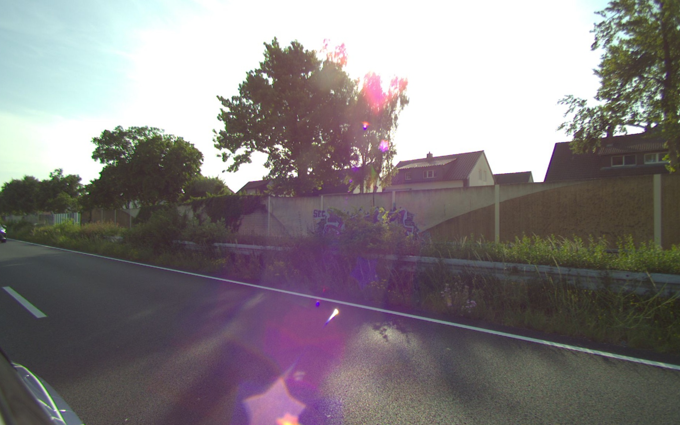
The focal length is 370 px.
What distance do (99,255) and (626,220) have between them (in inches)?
879

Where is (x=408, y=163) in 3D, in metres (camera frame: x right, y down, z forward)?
(9.37, -6.47, 49.94)

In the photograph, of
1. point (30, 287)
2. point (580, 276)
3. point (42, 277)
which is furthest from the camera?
point (42, 277)

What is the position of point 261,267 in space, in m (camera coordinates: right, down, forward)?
(-2.16, 1.46, 10.06)

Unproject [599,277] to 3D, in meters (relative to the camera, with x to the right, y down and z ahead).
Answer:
(3.69, 0.90, 5.23)

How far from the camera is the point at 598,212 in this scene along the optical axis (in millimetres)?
15428

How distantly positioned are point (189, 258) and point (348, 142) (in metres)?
19.4

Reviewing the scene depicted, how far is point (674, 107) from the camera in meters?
15.9

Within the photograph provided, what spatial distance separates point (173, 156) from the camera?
5019 cm

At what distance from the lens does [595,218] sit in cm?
1550

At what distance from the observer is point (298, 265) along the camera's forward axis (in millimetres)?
9009

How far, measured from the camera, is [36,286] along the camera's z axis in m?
8.60

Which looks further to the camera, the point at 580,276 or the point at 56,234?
the point at 56,234

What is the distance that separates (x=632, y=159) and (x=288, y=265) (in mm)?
35544

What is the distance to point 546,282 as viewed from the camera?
5622 millimetres

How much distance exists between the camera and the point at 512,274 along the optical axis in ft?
19.4

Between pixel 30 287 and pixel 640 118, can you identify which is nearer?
pixel 30 287

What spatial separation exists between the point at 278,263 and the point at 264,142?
70.0ft

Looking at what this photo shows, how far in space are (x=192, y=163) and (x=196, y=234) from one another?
46031mm

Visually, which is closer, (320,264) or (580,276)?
(580,276)

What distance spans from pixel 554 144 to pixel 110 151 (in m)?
56.8

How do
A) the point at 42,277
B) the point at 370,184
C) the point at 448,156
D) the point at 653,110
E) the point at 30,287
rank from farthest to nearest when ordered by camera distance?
the point at 448,156 → the point at 370,184 → the point at 653,110 → the point at 42,277 → the point at 30,287

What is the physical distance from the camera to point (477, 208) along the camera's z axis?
61.5ft
